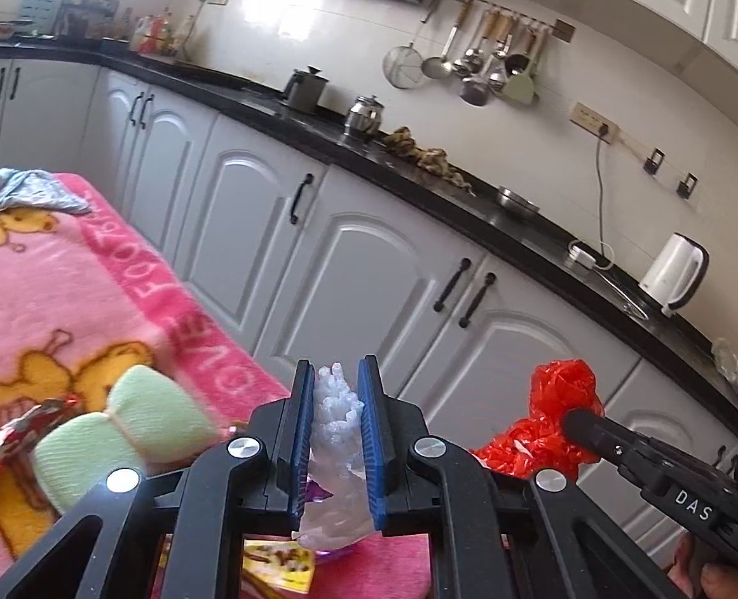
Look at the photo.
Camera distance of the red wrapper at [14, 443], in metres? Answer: The depth is 0.170m.
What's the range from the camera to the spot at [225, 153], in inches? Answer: Around 37.3in.
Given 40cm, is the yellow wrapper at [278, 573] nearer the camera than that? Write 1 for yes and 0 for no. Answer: 1
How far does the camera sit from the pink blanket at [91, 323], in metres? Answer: I'd say 0.314m.
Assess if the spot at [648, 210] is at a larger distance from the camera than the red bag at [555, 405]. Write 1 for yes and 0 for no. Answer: 1
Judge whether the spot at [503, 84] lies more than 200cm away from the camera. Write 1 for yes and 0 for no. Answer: 0
